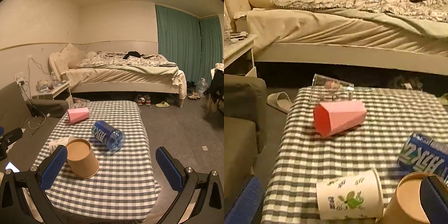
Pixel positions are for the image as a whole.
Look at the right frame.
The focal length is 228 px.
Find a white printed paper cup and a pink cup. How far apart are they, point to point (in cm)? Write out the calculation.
White printed paper cup: pixel (350, 194), depth ≈ 27.0 cm
Pink cup: pixel (339, 118), depth ≈ 43.2 cm
Offset in the image plane ≈ 9.4 cm
Depth offset = 43.2 - 27.0 = 16.2 cm
Straight-line distance = √(offset in the image plane² + depth offset²) = √(9.4² + 16.2²) = 18.7 cm
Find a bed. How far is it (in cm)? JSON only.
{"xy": [367, 30], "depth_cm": 141.3}
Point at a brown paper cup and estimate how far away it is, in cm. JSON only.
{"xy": [405, 223], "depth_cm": 22.3}
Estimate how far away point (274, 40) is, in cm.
145.1
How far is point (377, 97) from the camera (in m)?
0.604
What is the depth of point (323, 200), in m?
0.270
